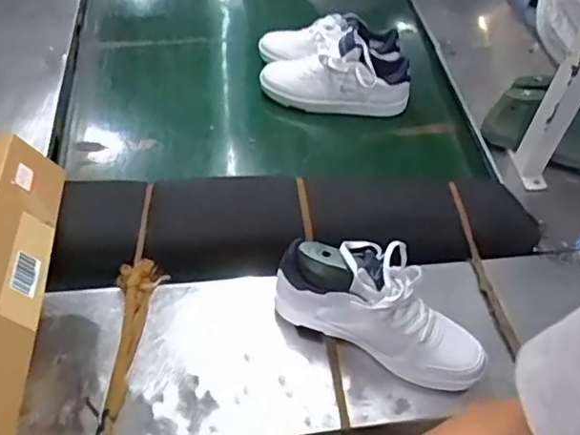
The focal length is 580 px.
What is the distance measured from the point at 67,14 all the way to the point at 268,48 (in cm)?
45.0

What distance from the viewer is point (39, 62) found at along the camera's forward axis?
1.117m

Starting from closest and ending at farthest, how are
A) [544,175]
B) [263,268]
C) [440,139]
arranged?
[263,268] → [544,175] → [440,139]

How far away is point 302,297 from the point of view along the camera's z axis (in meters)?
0.747

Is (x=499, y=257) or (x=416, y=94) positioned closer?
(x=499, y=257)

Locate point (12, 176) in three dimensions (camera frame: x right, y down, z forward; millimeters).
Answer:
(-324, -47, 697)

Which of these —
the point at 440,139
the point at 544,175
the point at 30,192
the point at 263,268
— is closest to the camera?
the point at 30,192

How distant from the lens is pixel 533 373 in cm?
32.0

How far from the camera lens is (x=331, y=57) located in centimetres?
108.6

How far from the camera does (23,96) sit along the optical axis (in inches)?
43.44

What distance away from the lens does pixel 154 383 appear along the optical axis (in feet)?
2.406

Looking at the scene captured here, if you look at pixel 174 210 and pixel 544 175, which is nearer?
pixel 174 210

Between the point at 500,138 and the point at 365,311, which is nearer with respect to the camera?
the point at 365,311

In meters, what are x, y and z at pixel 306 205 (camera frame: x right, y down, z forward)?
(0.026, -0.018, 0.902)

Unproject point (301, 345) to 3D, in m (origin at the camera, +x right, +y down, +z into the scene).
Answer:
(0.017, 0.178, 0.811)

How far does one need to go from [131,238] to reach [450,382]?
1.584ft

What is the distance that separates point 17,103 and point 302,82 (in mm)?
533

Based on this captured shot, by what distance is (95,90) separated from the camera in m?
1.193

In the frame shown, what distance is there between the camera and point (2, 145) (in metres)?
0.700

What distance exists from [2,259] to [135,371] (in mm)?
211

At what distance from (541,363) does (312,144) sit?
95.2cm

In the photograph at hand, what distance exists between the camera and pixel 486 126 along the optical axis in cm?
101.3

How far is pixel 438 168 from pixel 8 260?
0.839 meters
